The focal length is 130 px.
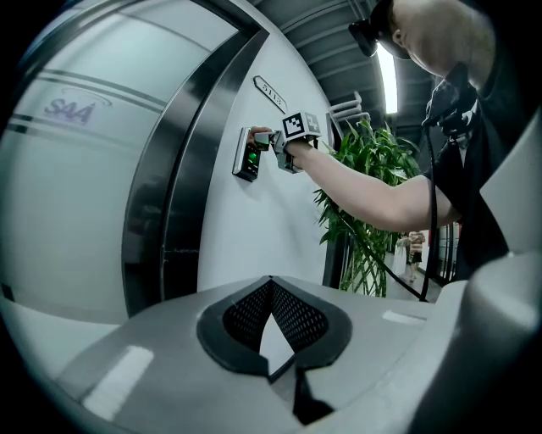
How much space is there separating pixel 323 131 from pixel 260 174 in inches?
46.00

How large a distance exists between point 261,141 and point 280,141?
0.09 m

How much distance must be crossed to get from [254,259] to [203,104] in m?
0.53

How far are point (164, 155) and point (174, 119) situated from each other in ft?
0.38

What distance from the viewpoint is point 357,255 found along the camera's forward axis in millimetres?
628

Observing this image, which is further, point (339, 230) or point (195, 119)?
point (339, 230)

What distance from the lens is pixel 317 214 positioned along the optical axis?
0.87 m

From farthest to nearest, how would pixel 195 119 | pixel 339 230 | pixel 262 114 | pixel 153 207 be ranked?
pixel 339 230, pixel 262 114, pixel 195 119, pixel 153 207

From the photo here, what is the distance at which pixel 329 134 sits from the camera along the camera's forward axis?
1.28 m

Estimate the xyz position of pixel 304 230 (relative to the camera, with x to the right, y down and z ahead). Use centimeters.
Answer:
(19.1, 8.7, 72.8)

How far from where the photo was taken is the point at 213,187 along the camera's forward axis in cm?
34.4

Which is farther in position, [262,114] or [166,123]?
[262,114]

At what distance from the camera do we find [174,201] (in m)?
0.24

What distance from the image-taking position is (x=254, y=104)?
456mm

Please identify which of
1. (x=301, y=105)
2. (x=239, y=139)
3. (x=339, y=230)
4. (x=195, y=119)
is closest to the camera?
(x=195, y=119)

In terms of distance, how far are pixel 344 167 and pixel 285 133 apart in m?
0.17

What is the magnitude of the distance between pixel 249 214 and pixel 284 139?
0.852 feet

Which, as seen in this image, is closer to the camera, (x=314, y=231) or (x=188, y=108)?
(x=188, y=108)

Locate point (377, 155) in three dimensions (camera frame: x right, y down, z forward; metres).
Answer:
(0.553, -0.313, 0.521)

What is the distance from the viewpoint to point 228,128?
0.37 metres

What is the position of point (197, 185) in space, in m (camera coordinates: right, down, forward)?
(-0.178, -0.072, 0.279)

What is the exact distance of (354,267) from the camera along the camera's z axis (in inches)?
25.30

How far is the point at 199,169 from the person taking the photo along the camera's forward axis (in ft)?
0.92
